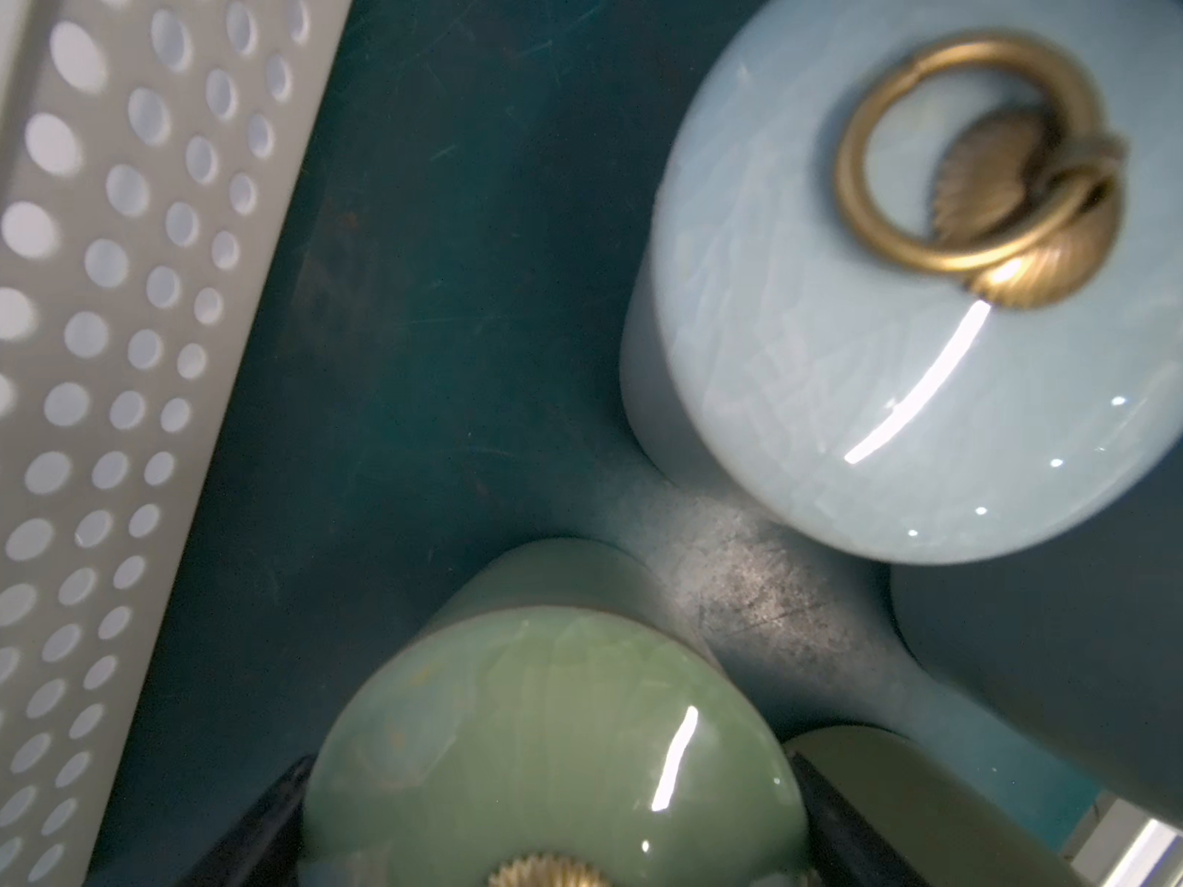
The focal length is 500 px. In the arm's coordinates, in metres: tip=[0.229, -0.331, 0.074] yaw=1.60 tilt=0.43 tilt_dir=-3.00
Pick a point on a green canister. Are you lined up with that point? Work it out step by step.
Green canister: pixel (537, 729)
Where the gripper would land: (572, 638)
Offset right in the picture ≈ -0.001 m
Offset up in the picture ≈ 0.020 m, ignoring height (the point only appears below the landing spot because of the viewpoint)
Picture right, in the arm's axes = (cos(yaw), sin(yaw)) = (cos(1.60), sin(1.60)) = (-0.029, 1.000)
Picture up, in the arm's axes = (-sin(yaw), cos(yaw)) = (-1.000, -0.029)
Move = offset right × picture right + offset up × picture up = -0.001 × (-0.029, 1.000) + 0.020 × (-1.000, -0.029) = (-0.020, -0.002) m
Goal = tip + move = (0.229, -0.331) + (-0.020, -0.002) = (0.209, -0.333) m
Length of the move = √((-0.020)² + (-0.002)²) = 0.02010 m
Lined up (within 0.02 m)? 0.02010 ≥ 0.02, so no
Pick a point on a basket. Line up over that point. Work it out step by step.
Basket: pixel (92, 368)
Where the gripper would land: (572, 638)
Offset right in the picture ≈ -0.093 m
Offset up in the picture ≈ 0.071 m
Picture right, in the arm's axes = (cos(yaw), sin(yaw)) = (cos(1.60), sin(1.60)) = (-0.029, 1.000)
Picture up, in the arm's axes = (-sin(yaw), cos(yaw)) = (-1.000, -0.029)
Move = offset right × picture right + offset up × picture up = -0.093 × (-0.029, 1.000) + 0.071 × (-1.000, -0.029) = (-0.068, -0.095) m
Goal = tip + move = (0.229, -0.331) + (-0.068, -0.095) = (0.161, -0.426) m
Length of the move = √((-0.068)² + (-0.095)²) = 0.117 m
Already lined up (within 0.02 m)? 0.117 ≥ 0.02, so no
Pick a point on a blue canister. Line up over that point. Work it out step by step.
Blue canister: pixel (936, 307)
Where the gripper would land: (572, 638)
Offset right in the picture ≈ 0.047 m
Offset up in the picture ≈ 0.072 m
Picture right, in the arm's axes = (cos(yaw), sin(yaw)) = (cos(1.60), sin(1.60)) = (-0.029, 1.000)
Picture up, in the arm's axes = (-sin(yaw), cos(yaw)) = (-1.000, -0.029)
Move = offset right × picture right + offset up × picture up = 0.047 × (-0.029, 1.000) + 0.072 × (-1.000, -0.029) = (-0.073, 0.045) m
Goal = tip + move = (0.229, -0.331) + (-0.073, 0.045) = (0.156, -0.286) m
Length of the move = √((-0.073)² + 0.045²) = 0.086 m
Already lined up (within 0.02 m)? 0.086 ≥ 0.02, so no
